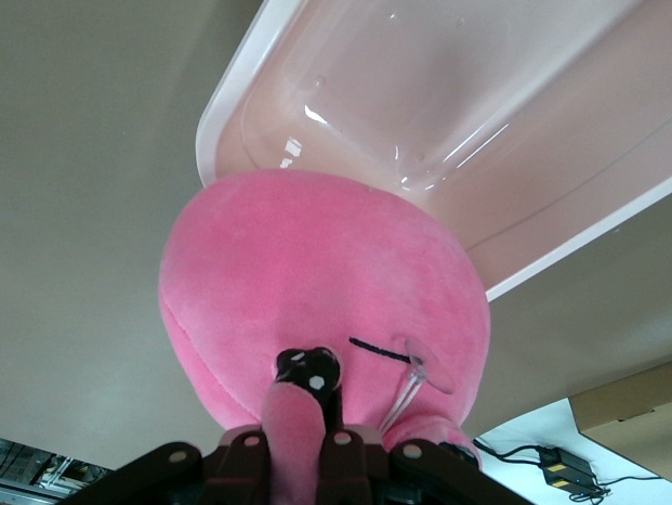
1. Do you have the box in sight? Return JSON.
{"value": true}
2. Could you tell me how far apart the point at (45, 293) and the toy at (321, 284) really are? Report lengths in millimeters. Return JSON.
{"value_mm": 557}
